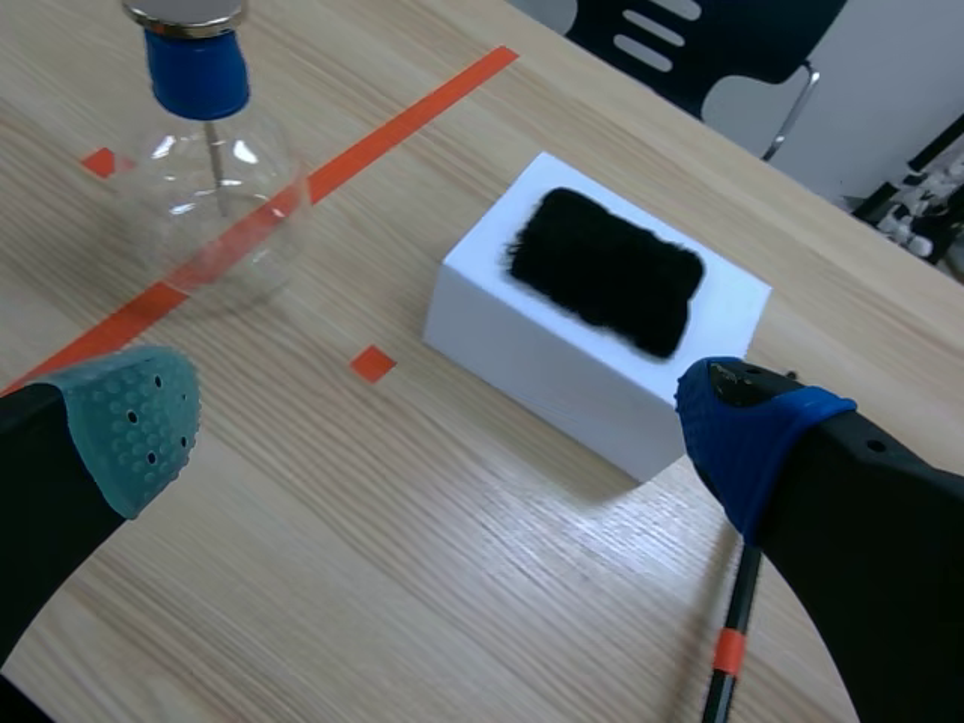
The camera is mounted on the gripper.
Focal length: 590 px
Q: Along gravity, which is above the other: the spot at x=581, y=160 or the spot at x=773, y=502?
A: The spot at x=773, y=502
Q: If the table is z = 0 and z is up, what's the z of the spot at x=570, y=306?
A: 0.083 meters
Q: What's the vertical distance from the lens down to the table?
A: 0.305 meters
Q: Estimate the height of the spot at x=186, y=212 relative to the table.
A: 0.074 meters
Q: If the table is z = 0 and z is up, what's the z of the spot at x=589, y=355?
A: 0.078 meters
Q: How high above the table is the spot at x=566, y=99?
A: 0.000 meters
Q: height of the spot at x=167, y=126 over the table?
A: 0.099 meters
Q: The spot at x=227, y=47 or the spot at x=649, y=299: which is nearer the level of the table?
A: The spot at x=649, y=299
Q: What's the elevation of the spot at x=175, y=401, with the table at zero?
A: 0.199 meters
